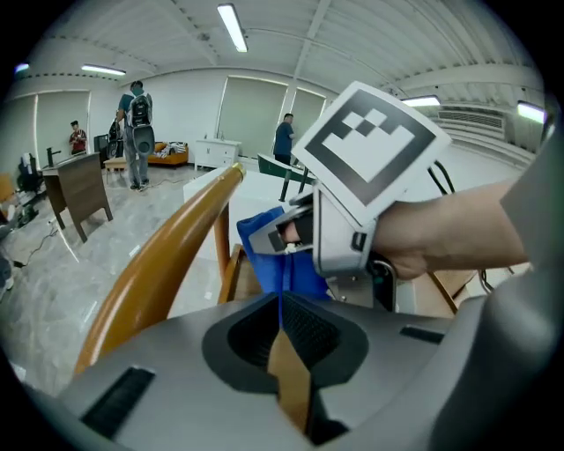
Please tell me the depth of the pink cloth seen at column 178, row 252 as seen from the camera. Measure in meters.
This image doesn't seem to have a pink cloth in it.
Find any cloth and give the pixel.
column 266, row 271
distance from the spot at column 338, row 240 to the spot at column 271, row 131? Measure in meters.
3.846 m
